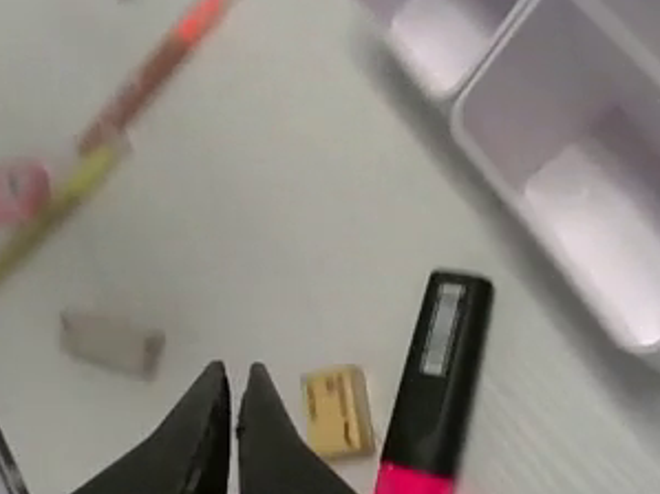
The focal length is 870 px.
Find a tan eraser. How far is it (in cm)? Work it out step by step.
Pixel: (336, 411)
Endpoints: (329, 366), (344, 460)
Apparent size = √((344 − 329)² + (460 − 366)²) = 95 px
True size ≈ 3.6 cm
Distance = focal length × true size ÷ apparent size = 870 × 3.6 ÷ 95 = 33.0 cm
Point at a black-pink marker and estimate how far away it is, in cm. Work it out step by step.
Pixel: (431, 400)
Endpoints: (398, 393), (471, 409)
Apparent size = √((471 − 398)² + (409 − 393)²) = 75 px
True size ≈ 2.6 cm
Distance = focal length × true size ÷ apparent size = 870 × 2.6 ÷ 75 = 30.2 cm
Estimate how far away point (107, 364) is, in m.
0.396
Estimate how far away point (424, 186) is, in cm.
34.0
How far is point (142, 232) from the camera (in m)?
0.410
